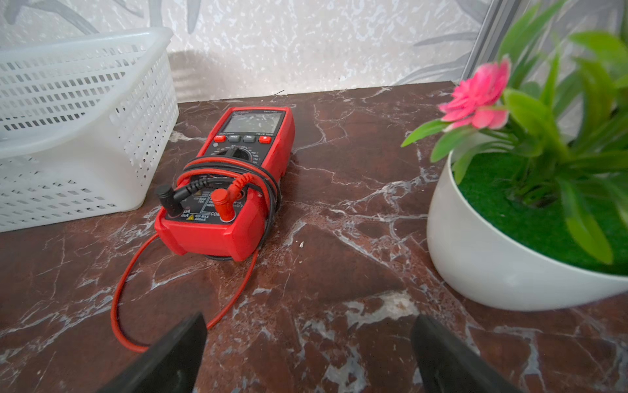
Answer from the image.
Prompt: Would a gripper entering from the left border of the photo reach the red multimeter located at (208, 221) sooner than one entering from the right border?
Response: Yes.

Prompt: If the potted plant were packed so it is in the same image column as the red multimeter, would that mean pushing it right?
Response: No.

